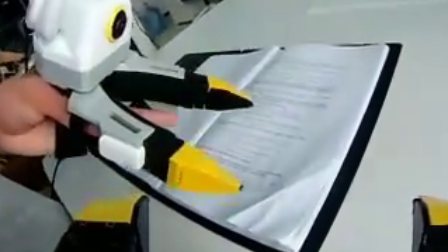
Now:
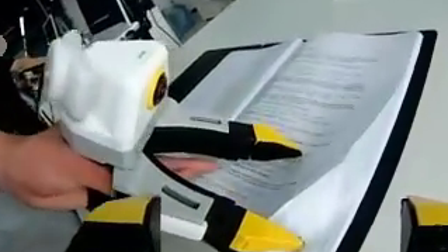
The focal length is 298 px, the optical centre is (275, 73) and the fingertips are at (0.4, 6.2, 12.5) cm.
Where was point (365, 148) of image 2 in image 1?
[335, 143]
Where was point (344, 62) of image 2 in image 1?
[318, 68]
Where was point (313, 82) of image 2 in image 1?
[290, 84]
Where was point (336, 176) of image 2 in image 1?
[310, 165]
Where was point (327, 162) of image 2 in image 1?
[302, 153]
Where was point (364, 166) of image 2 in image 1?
[334, 160]
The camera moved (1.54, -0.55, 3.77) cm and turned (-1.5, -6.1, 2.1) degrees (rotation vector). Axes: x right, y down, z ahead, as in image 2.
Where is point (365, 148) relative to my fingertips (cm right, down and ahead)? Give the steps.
Match in image 1: (335, 143)
Lens distortion: too large to triangulate
Depth by eye: about 23.0 cm
Right of the camera: about 7.4 cm
Down from the camera: about 6.1 cm
Offset = (right, down, depth) - fingertips = (7.4, 6.1, 23.0) - (0.4, 6.2, 12.5) = (7.0, -0.1, 10.5) cm
Would the fingertips close on that exact spot? no
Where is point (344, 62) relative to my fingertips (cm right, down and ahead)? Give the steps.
Match in image 1: (318, 68)
Lens distortion: small
With the camera's turn undone = (318, 68) rotated by (1.5, 6.1, -2.1) degrees = (351, 58)
Shift in x = 351 - 344 = 7 px, too small to triangulate
Depth by eye: about 34.6 cm
Right of the camera: about 8.3 cm
Down from the camera: about -1.3 cm
Offset = (right, down, depth) - fingertips = (8.3, -1.3, 34.6) - (0.4, 6.2, 12.5) = (7.9, -7.5, 22.1) cm
Would the fingertips close on that exact spot? no
